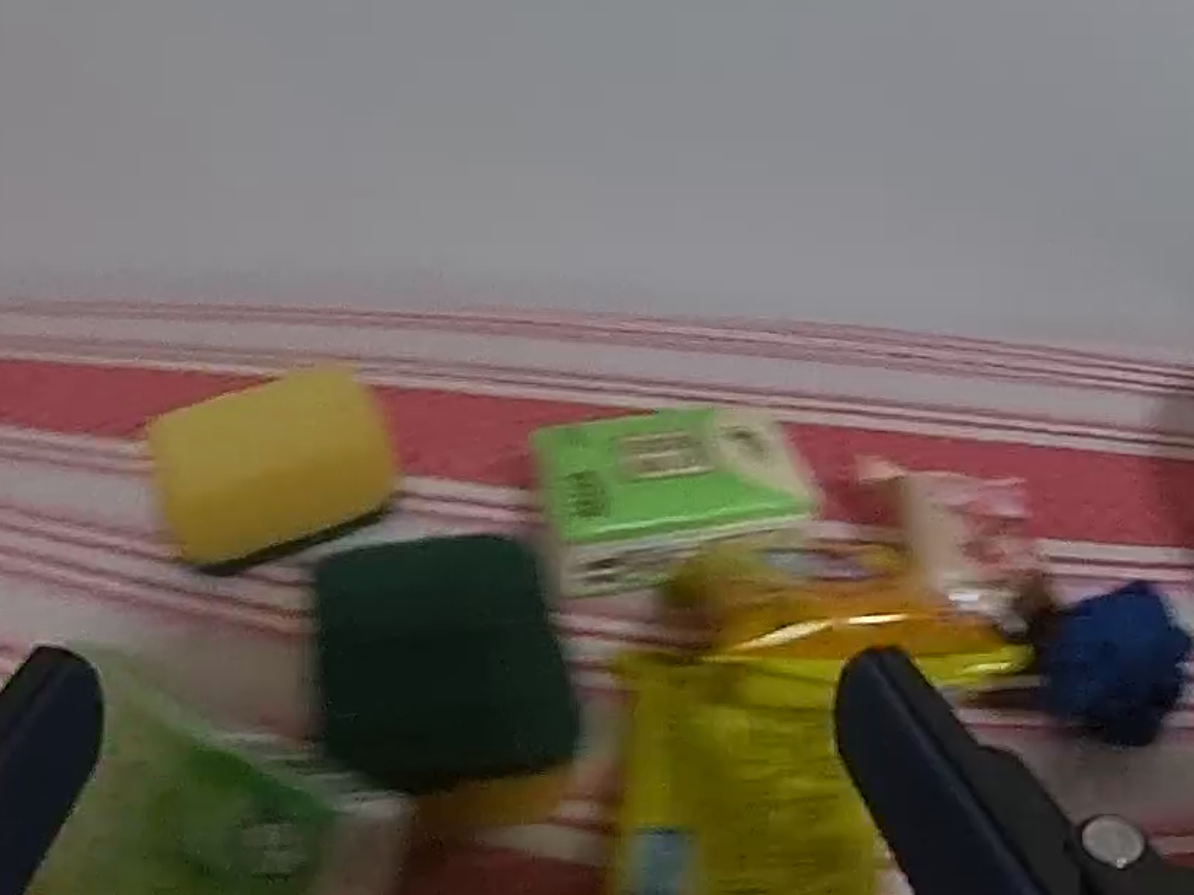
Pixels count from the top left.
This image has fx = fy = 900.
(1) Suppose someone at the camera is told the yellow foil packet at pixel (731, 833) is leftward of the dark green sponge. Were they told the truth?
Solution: No
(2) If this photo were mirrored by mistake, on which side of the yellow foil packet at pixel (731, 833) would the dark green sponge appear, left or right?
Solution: Right
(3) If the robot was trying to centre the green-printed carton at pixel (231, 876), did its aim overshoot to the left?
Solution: No
